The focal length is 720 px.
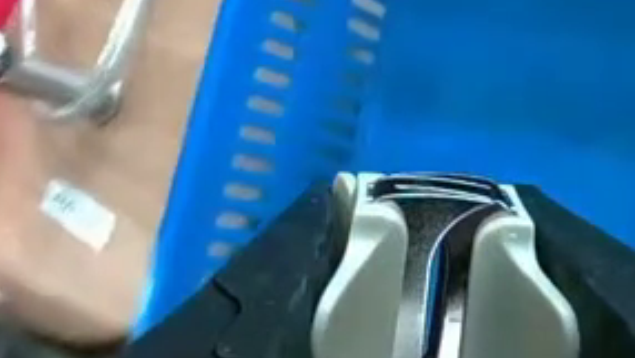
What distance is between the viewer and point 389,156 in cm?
18.9

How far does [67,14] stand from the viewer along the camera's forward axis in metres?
0.230

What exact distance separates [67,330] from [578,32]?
158 millimetres

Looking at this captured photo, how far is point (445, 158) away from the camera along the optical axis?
18.1 cm

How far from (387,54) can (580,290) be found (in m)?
0.126

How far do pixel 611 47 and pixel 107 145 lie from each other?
0.140m

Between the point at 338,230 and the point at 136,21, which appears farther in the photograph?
the point at 136,21

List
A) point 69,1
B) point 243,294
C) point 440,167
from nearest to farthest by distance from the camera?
point 243,294
point 440,167
point 69,1

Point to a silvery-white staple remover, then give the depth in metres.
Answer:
(427, 274), 0.091 metres

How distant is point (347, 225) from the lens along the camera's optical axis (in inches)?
3.90

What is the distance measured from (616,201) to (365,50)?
7.3cm

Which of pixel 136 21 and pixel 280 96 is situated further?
pixel 136 21

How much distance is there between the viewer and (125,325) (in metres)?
0.198

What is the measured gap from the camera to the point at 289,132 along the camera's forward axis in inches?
6.93

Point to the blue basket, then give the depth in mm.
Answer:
(569, 25), 167 mm

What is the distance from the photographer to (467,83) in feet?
0.590

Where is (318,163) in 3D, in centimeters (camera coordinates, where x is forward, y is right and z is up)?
(18.5, 0.1, 0.4)

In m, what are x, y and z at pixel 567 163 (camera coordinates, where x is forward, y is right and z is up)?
(0.163, 0.058, 0.004)

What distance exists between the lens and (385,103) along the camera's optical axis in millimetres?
192
